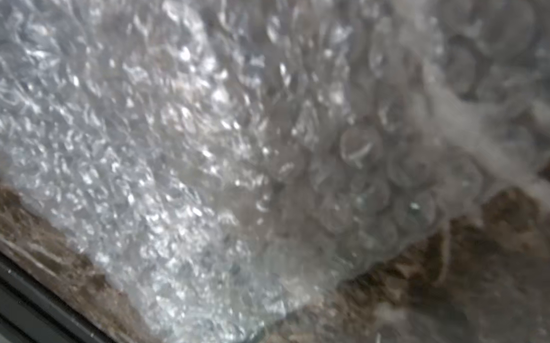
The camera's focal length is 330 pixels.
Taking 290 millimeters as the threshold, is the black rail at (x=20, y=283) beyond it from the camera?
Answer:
No.
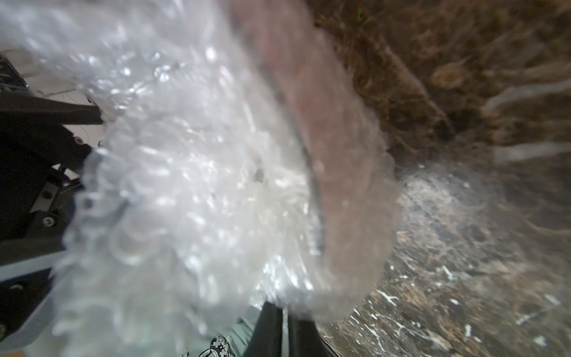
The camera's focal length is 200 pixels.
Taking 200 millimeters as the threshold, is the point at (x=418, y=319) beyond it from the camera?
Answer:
No.
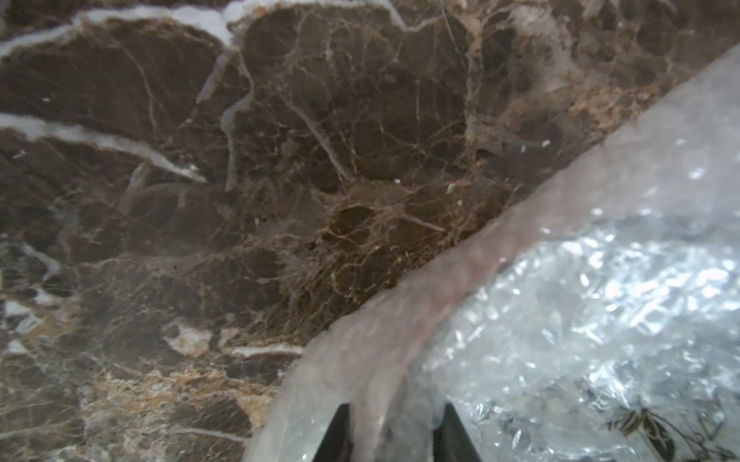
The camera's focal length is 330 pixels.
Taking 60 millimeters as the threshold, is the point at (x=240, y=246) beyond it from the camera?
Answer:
Yes.
